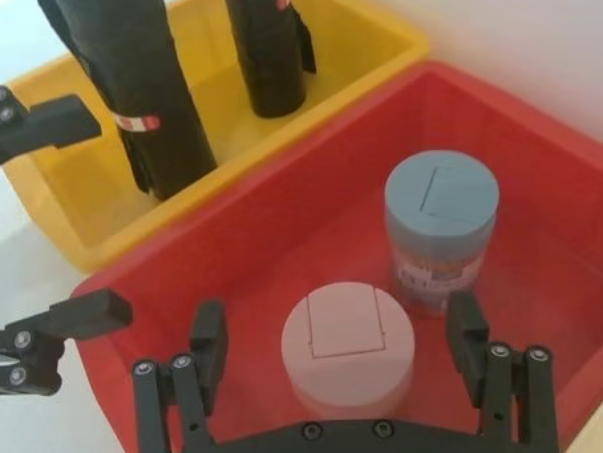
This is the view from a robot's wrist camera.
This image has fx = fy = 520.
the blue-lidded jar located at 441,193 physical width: 4.3 centimetres
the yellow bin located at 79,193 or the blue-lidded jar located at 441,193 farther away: the yellow bin
